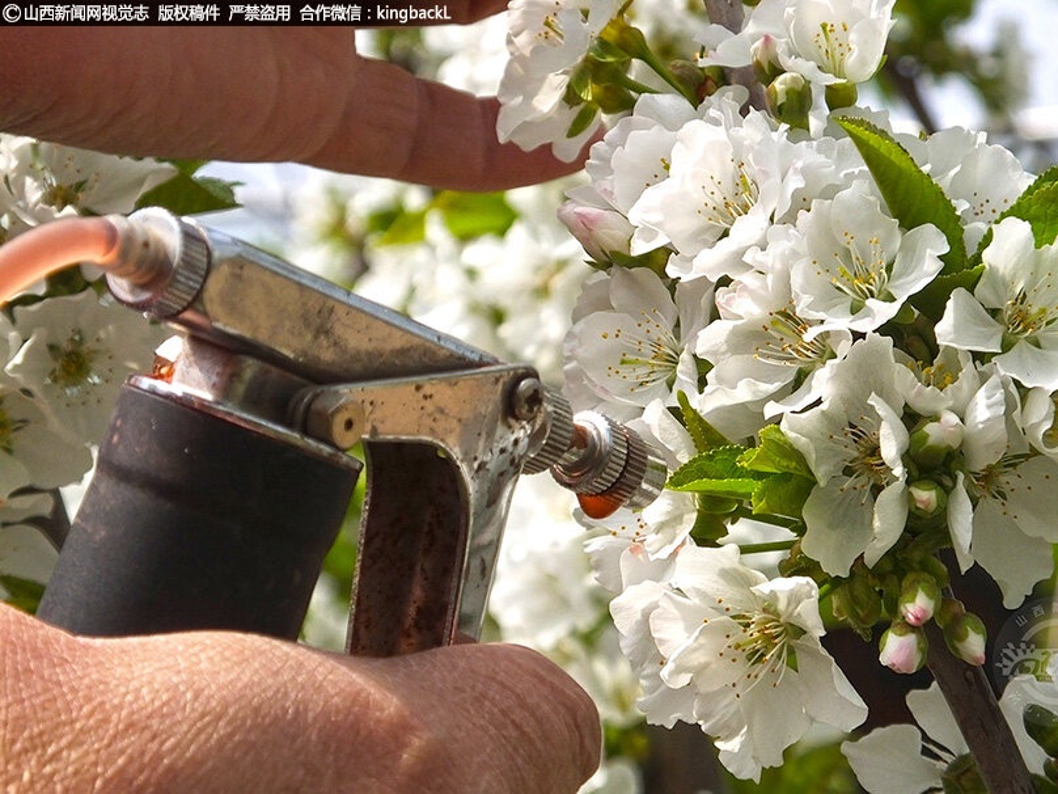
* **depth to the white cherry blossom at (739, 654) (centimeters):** 37
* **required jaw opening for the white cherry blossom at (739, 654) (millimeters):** 44
